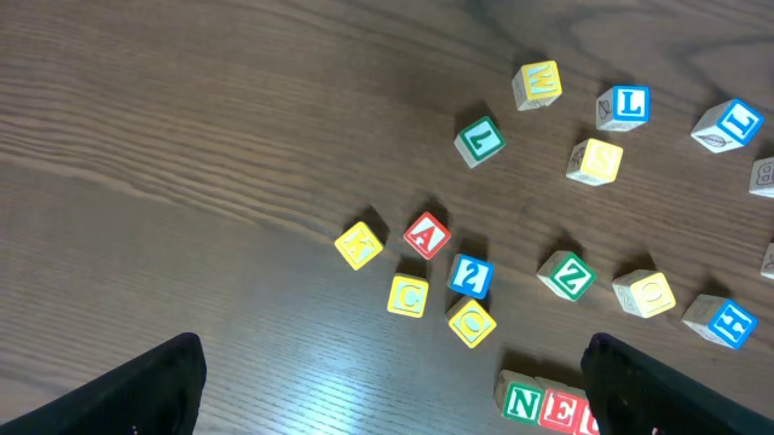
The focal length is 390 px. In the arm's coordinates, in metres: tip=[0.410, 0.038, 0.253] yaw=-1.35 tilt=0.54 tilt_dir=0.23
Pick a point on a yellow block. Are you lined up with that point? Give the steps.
Yellow block: at (409, 288)
Going straight down, the gripper lands at: (389, 280)
Offset right in the picture ≈ 0.016 m
Offset up in the picture ≈ -0.005 m
Picture right, in the arm's axes = (cos(yaw), sin(yaw)) = (cos(-1.35), sin(-1.35)) = (0.219, -0.976)
Picture up, in the arm's axes = (-sin(yaw), cos(yaw)) = (0.976, 0.219)
Move = offset right × picture right + offset up × picture up = 0.016 × (0.219, -0.976) + (-0.005) × (0.976, 0.219) = (-0.001, -0.017) m
Goal = tip + move = (0.410, 0.038) + (-0.001, -0.017) = (0.409, 0.021) m
Distance to move = √((-0.001)² + (-0.017)²) = 0.017 m
Lined up (within 0.02 m)? 0.017 < 0.02, so yes
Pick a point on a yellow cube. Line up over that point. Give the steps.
Yellow cube: at (358, 245)
Going straight down, the gripper lands at: (389, 280)
Offset right in the picture ≈ -0.026 m
Offset up in the picture ≈ 0.030 m
Picture right, in the arm's axes = (cos(yaw), sin(yaw)) = (cos(-1.35), sin(-1.35)) = (0.219, -0.976)
Picture up, in the arm's axes = (-sin(yaw), cos(yaw)) = (0.976, 0.219)
Move = offset right × picture right + offset up × picture up = -0.026 × (0.219, -0.976) + 0.030 × (0.976, 0.219) = (0.024, 0.032) m
Goal = tip + move = (0.410, 0.038) + (0.024, 0.032) = (0.434, 0.070) m
Distance to move = √(0.024² + 0.032²) = 0.040 m
Lined up before moving (within 0.02 m)? 0.040 ≥ 0.02, so no
